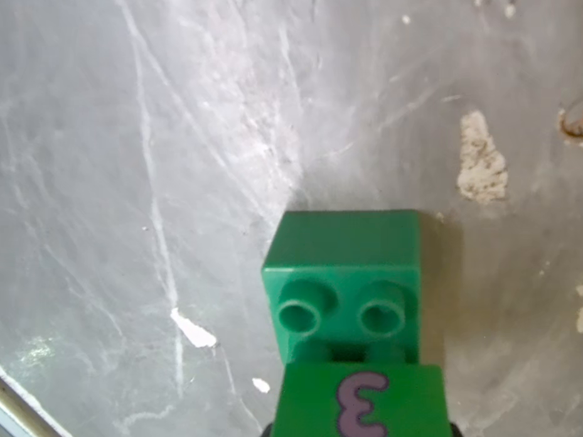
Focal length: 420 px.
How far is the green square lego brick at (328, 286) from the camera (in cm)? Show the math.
Real size ≈ 3.1 cm
Edge pixels: (265, 286), (420, 286)
Apparent size = 420 - 265 = 155 px
Distance from the camera = focal length * real size / apparent size = 420 * 3.1 / 155 = 8.4 cm
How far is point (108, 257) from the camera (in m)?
0.112
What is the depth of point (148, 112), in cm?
9.0
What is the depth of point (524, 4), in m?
0.075
